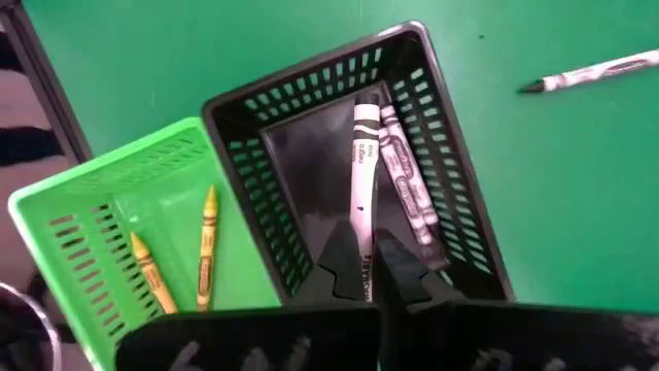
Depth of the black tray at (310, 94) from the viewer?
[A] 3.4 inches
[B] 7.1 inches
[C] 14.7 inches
B
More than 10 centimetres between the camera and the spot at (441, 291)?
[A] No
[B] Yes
A
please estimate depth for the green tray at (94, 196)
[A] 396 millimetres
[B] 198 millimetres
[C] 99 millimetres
B
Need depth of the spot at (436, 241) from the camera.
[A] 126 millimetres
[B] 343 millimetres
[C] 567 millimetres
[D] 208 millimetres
D
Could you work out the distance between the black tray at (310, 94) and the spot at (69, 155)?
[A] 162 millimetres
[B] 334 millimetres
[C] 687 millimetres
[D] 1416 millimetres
A
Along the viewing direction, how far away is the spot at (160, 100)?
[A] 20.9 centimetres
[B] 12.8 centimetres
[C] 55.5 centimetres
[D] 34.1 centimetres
A
